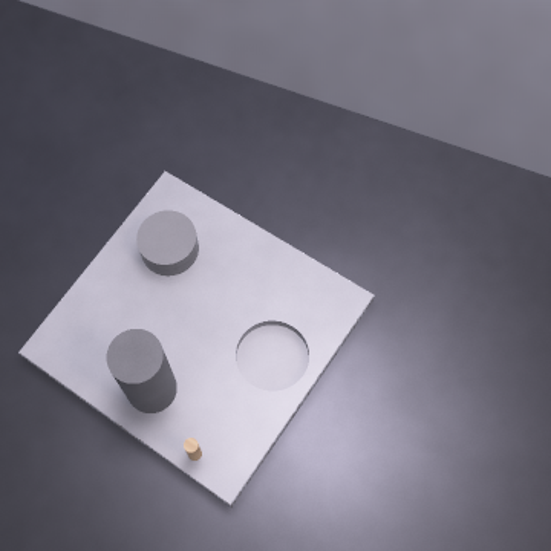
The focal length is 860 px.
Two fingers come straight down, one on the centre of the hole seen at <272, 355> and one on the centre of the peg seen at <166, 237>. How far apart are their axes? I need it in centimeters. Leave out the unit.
9.0
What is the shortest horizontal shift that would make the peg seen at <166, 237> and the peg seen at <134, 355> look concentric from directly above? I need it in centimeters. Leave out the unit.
8.6
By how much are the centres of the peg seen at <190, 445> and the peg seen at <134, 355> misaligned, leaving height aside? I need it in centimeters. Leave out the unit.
4.4
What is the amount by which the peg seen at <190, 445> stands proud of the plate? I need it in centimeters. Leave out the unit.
2.2
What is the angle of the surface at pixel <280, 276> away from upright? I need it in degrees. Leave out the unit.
90
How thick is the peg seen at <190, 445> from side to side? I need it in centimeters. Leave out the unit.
0.8
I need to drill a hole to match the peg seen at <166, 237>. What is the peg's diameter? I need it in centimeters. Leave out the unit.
3.5
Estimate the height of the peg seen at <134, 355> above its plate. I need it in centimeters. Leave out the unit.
6.0
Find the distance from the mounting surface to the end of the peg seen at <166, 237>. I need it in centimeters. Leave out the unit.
1.6
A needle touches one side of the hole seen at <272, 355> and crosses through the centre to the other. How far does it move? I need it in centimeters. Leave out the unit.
4.1
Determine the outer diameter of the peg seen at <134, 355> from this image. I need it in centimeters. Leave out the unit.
2.9
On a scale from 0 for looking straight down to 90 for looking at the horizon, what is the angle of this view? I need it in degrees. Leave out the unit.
23
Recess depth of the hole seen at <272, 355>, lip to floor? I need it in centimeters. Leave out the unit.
0.7
